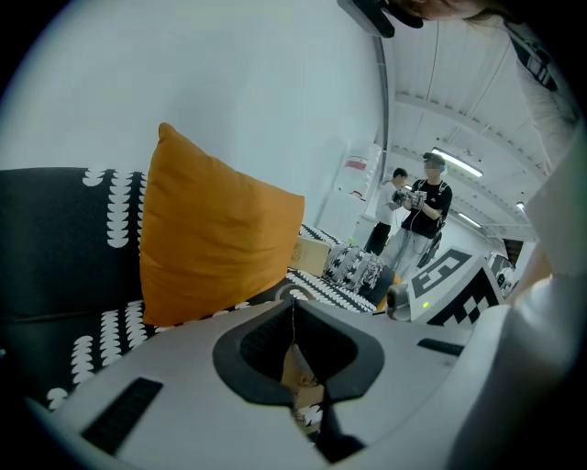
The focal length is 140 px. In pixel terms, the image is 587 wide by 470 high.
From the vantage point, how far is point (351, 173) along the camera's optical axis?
1010 millimetres

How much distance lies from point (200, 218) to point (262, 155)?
413mm

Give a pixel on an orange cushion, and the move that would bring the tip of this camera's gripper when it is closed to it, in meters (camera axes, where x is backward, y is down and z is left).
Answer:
[215,233], offset (-0.130, -0.056, 0.155)

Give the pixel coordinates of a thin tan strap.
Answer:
(293, 325)

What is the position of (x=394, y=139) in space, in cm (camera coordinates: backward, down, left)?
(-253.2, -231.4, -242.7)

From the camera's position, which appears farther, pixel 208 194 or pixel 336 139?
pixel 336 139

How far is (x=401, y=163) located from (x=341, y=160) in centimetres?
391.3

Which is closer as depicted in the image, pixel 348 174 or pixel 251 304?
pixel 251 304

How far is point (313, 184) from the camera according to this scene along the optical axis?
914 millimetres

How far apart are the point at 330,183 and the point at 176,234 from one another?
44.57 inches

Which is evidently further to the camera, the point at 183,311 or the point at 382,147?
the point at 382,147

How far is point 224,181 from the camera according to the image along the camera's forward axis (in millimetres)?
238

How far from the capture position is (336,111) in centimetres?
73.3

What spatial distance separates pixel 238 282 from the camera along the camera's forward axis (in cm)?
33.3

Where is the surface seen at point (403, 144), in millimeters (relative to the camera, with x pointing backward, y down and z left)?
(-2532, -2238, -2670)

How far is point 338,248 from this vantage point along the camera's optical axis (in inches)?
25.01

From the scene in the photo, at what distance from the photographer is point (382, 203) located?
186.1cm

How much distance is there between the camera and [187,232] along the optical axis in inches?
7.80

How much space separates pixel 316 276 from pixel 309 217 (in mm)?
528
